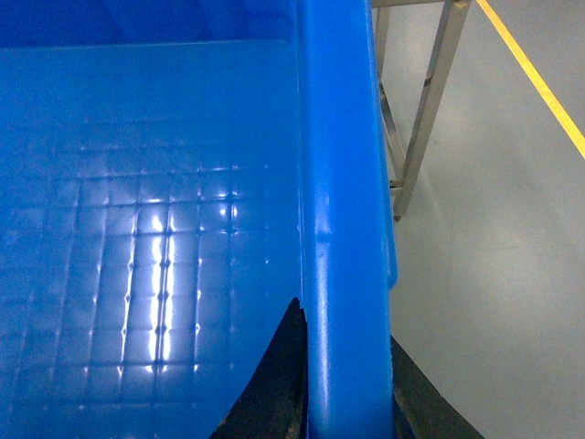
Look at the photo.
| estimated depth of point (142, 362) | 22 cm |
| point (249, 257) distance from viewpoint | 23 cm |
| camera range to point (64, 236) | 24 cm |
| camera range to point (66, 140) | 26 cm |
| point (168, 277) camera depth | 23 cm |
| nearer item, point (267, 40) vs point (368, 396) | point (368, 396) |
